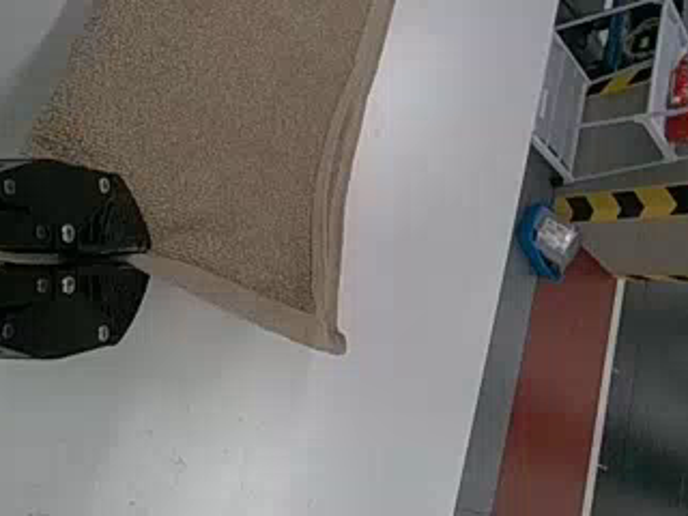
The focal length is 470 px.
Distance (the point at (72, 63), the towel at (220, 138)) - 0.079 m
viewer distance to the towel at (220, 138) - 0.254 m
the point at (639, 347) camera range - 3.017 m
lens-to-point at (471, 474) distance - 1.847 m
